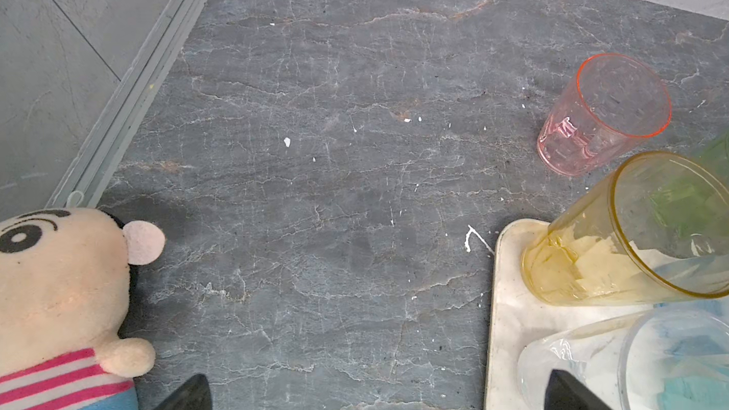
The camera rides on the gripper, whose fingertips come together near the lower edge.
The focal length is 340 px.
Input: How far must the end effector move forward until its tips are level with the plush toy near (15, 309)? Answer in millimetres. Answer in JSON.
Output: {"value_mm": 91}
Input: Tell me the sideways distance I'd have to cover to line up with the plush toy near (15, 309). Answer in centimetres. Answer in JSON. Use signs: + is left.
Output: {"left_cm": 21}
